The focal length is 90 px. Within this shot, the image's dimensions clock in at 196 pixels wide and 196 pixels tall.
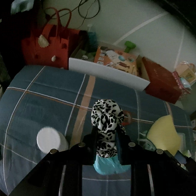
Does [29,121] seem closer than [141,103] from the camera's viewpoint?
Yes

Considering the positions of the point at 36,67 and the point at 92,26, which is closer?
the point at 36,67

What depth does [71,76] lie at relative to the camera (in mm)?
356

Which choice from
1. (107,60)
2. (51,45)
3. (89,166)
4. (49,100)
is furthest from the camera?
(107,60)

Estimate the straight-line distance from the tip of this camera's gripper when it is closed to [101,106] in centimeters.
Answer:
3.1

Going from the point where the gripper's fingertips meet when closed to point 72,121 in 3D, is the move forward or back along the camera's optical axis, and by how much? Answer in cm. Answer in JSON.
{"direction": "forward", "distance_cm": 13.5}

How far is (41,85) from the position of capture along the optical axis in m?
0.299

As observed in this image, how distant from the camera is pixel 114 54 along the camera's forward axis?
467 mm

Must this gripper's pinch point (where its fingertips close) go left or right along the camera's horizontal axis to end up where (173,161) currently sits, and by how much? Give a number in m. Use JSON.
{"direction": "right", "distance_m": 0.049}

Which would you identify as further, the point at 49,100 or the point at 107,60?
the point at 107,60

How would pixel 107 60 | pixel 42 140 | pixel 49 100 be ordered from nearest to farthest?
pixel 42 140, pixel 49 100, pixel 107 60

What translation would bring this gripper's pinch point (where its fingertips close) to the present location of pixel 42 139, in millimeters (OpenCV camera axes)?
(-113, 30, 7)

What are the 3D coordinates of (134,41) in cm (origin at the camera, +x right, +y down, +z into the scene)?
(24.4, -39.8, 52.2)

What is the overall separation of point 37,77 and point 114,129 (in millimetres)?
363

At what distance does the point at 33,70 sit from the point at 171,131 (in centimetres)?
52.4

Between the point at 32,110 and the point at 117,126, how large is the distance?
26.9 centimetres

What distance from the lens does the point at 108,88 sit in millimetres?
368

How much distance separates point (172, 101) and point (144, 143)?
1.754 feet

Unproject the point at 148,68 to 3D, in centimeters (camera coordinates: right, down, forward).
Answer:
(31.6, -19.7, 51.4)

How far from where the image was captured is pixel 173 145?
0.129 meters

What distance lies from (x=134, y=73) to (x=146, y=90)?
0.142m

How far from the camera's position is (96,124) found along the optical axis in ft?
0.380

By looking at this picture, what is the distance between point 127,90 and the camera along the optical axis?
392 mm

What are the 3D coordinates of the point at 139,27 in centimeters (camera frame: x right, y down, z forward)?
(25.5, -46.8, 43.2)

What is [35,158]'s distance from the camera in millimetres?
173

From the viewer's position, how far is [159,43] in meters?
0.473

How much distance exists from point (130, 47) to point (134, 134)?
0.520 metres
